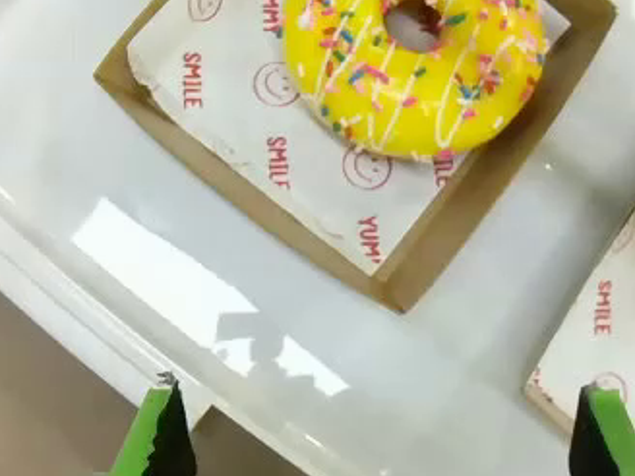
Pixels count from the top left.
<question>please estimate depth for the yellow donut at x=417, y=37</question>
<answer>24.1 centimetres</answer>
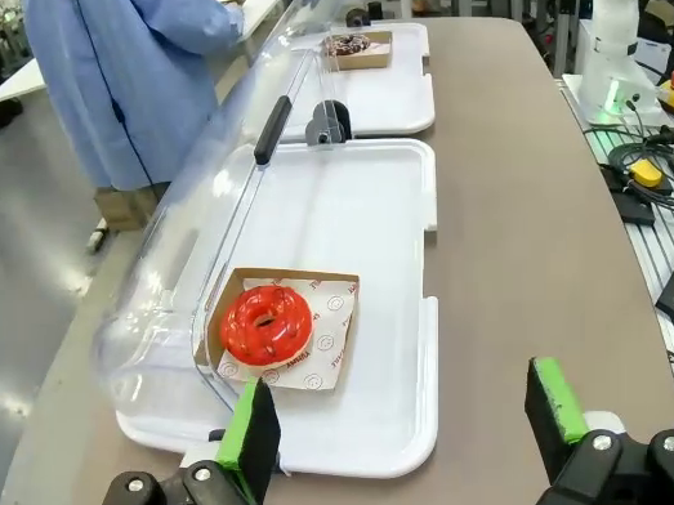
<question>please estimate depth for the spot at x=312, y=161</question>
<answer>65.9 centimetres</answer>
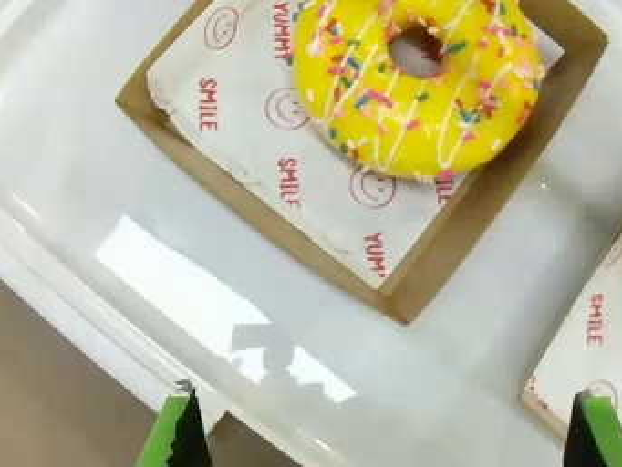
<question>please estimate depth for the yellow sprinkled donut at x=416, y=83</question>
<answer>22.6 centimetres</answer>
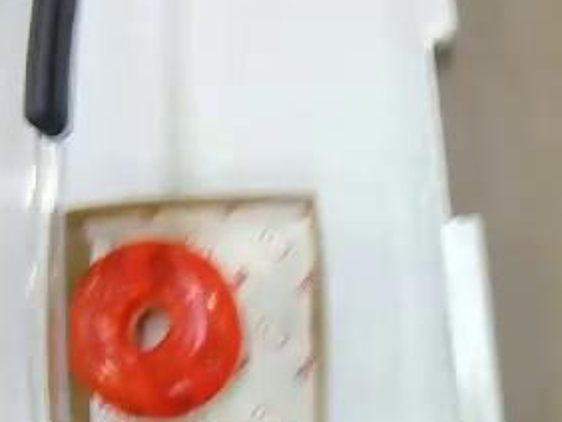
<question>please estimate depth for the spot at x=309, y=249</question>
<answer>36.9 centimetres</answer>
